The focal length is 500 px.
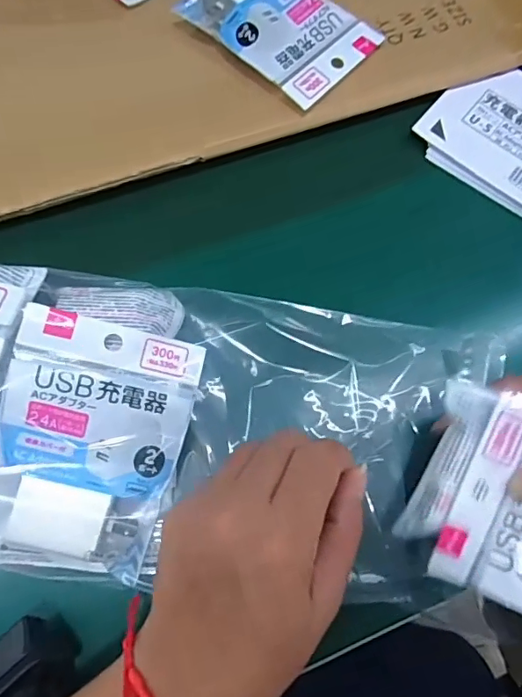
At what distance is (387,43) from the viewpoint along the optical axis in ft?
1.261

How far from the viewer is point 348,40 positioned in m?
0.370

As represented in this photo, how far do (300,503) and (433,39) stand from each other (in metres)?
0.381

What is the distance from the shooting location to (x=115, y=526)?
0.848 ft

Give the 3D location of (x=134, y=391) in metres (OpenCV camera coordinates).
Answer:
(-0.068, 0.023, 0.267)

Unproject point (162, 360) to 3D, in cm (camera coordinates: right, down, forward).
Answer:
(-5.5, 0.7, 27.3)

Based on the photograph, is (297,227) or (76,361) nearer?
(76,361)

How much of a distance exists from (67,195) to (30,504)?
0.652 ft

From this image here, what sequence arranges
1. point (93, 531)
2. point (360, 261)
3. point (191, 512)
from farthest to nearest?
point (360, 261) → point (93, 531) → point (191, 512)

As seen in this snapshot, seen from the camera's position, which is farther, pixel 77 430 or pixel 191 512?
pixel 77 430

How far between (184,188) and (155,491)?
0.682ft

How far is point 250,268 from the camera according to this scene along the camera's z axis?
1.226 feet

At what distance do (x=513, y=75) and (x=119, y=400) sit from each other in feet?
1.265

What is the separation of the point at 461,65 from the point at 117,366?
34.9cm

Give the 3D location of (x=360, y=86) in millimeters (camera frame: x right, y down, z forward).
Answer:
(72, -190, 364)

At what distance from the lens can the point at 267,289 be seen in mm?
380

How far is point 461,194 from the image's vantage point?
376 millimetres

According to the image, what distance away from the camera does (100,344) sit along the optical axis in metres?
0.266

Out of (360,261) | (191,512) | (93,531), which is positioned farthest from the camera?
(360,261)

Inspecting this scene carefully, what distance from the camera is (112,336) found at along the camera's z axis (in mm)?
270

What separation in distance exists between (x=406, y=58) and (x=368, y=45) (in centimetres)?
3.2

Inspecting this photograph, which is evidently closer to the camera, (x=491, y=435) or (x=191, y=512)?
(x=191, y=512)

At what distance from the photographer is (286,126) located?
35.2cm
